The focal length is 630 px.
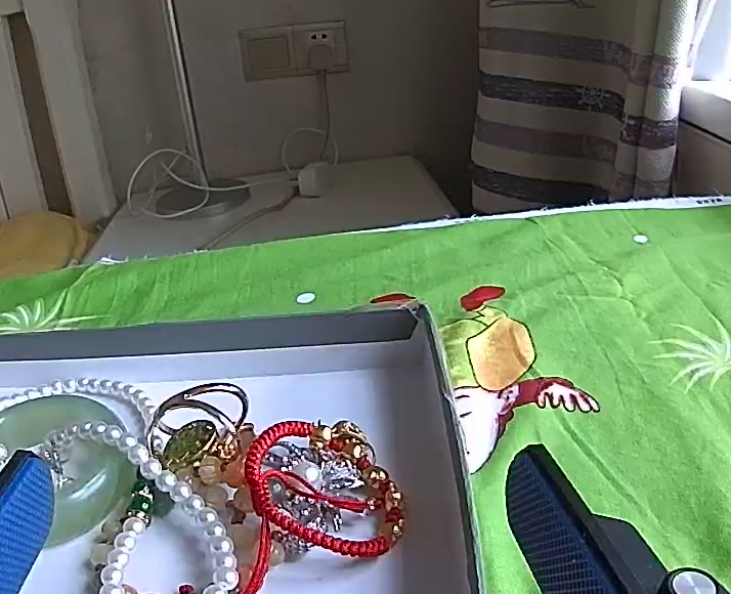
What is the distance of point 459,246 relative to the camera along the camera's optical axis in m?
0.399

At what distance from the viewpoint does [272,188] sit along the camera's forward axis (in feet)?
3.191

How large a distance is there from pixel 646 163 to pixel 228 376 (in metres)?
0.449

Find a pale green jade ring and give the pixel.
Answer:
(33, 434)

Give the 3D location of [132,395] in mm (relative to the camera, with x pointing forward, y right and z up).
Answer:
(271, -105, -45)

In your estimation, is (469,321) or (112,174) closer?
(469,321)

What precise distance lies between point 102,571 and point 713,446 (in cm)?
22.9

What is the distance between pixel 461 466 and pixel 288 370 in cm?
11.9

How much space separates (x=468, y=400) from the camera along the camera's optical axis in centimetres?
26.1

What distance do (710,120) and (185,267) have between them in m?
0.485

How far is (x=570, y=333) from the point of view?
30.4 cm

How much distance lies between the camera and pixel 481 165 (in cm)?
81.5

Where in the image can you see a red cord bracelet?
[317,505]

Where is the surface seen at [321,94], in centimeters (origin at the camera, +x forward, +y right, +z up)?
(102.4, -6.8, 34.0)

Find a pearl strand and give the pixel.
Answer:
(175, 537)

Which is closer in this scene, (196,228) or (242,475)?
(242,475)

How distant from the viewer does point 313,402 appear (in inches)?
10.57

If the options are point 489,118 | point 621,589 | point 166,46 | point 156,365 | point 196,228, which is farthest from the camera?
point 166,46

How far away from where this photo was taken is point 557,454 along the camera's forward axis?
23.0cm

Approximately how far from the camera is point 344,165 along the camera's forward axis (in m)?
1.054
